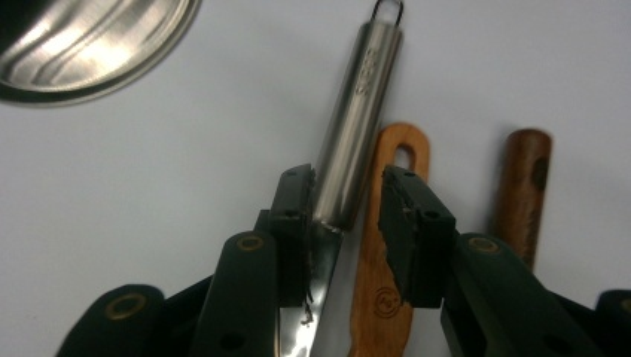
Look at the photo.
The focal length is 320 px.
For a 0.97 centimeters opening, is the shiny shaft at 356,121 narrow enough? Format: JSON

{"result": false}

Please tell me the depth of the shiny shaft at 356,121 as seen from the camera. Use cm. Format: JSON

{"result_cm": 14.1}

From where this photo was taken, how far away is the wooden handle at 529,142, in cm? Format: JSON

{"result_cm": 13.6}

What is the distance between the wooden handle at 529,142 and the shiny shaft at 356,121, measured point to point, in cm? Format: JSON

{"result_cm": 7.3}

